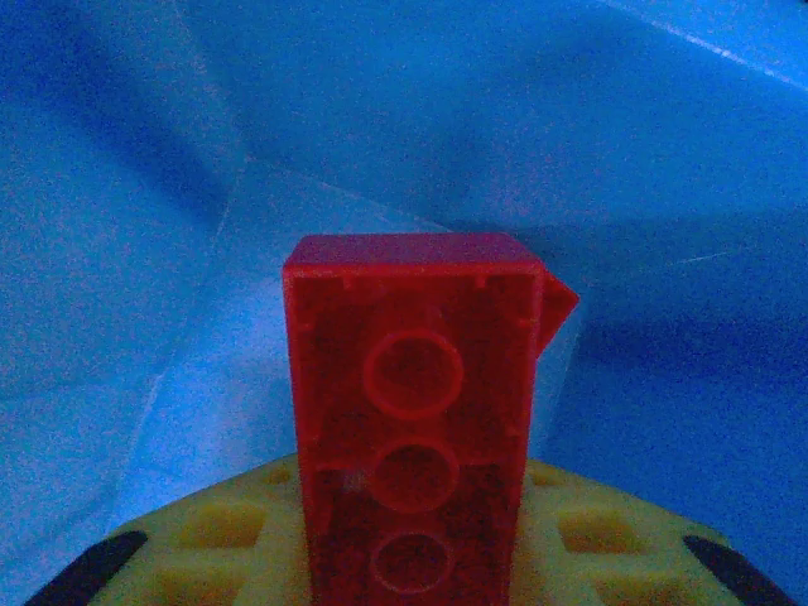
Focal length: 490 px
1. In the wrist image, what vertical offset does the red lego at column 410, row 417 have from the end effector's pointing axis? (Unit: inches) Tell me briefly.
A correction of 1.2 inches up.
2. Find the depth of the red lego at column 410, row 417. (Unit: inches) Tell me briefly.
I'd say 2.5 inches.
